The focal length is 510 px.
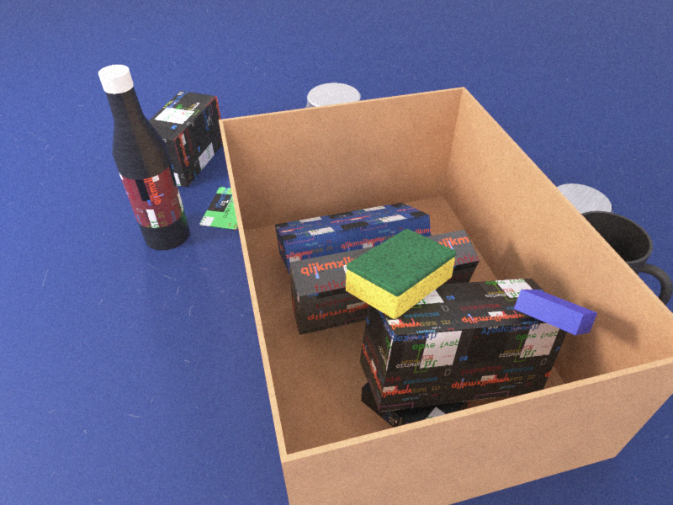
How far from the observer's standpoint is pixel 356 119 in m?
0.614

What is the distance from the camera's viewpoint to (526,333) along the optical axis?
0.444m

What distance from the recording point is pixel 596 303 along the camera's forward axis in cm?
45.1

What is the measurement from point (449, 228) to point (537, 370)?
261mm

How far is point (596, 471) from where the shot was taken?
0.462m

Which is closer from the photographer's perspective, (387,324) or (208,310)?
(387,324)

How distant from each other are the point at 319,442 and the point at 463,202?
1.203 feet

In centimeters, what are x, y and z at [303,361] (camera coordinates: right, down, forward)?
(-3.6, 11.6, 54.2)

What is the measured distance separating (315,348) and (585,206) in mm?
407

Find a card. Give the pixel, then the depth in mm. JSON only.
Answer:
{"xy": [221, 210], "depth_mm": 722}

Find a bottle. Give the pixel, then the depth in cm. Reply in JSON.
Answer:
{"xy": [144, 165], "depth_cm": 57.4}

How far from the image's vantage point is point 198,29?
1183mm

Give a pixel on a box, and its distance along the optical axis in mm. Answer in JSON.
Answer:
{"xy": [458, 347], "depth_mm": 432}

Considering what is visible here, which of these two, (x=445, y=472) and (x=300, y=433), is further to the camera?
(x=300, y=433)

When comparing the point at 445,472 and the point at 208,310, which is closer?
the point at 445,472

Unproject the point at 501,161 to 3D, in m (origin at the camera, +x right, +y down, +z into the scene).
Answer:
(0.183, -0.101, 0.563)

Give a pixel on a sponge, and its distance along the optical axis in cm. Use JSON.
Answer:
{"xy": [400, 272], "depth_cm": 43.0}

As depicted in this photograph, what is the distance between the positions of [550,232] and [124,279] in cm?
49.5

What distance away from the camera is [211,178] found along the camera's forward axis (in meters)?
0.776

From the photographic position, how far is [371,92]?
0.968 meters

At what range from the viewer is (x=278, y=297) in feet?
1.986
